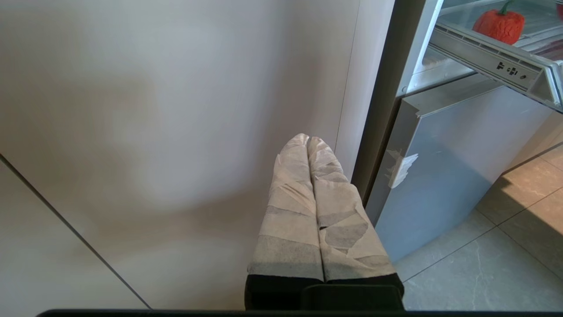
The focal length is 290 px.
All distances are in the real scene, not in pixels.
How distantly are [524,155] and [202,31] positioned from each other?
1477 mm

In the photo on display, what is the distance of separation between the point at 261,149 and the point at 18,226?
1.139 feet

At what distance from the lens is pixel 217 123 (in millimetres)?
417

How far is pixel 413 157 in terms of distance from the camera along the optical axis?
576 millimetres

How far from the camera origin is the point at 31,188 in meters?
0.356

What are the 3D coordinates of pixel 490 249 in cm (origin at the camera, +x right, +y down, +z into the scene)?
(85.0, 36.5, 115.1)

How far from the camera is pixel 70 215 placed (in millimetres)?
406

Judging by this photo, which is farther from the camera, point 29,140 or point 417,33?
point 417,33

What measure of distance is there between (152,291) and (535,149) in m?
1.582

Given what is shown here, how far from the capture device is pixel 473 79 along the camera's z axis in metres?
0.570

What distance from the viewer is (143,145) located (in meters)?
0.386

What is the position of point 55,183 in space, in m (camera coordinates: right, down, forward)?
(-0.281, 0.031, 0.365)

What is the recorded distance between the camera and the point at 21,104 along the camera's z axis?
0.966 ft

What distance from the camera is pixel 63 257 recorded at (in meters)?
0.450

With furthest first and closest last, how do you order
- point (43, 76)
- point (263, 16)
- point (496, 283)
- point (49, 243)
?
point (496, 283), point (49, 243), point (263, 16), point (43, 76)

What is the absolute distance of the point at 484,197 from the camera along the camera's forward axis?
1316 mm

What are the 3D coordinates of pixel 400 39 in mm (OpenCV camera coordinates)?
(200, -196, 476)

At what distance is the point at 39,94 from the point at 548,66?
0.609 metres

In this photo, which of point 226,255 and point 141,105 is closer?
point 141,105

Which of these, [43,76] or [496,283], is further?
[496,283]

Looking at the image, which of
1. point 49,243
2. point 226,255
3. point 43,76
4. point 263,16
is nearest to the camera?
point 43,76

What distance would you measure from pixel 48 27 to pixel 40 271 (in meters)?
0.381

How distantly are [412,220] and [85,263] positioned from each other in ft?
2.610
